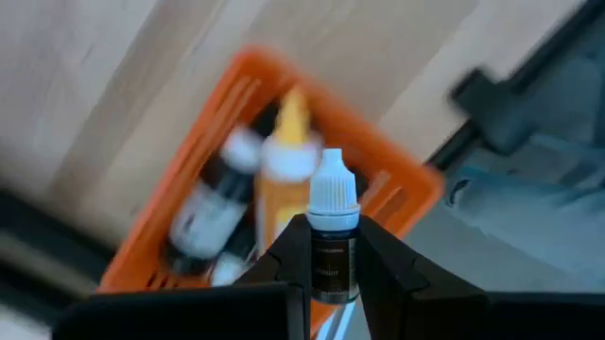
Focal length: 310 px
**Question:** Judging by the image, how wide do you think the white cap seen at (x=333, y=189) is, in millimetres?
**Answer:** About 14 millimeters

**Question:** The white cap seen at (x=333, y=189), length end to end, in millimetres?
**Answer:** About 25 millimeters

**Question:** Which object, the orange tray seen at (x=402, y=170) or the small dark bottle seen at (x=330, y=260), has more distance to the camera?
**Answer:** The orange tray

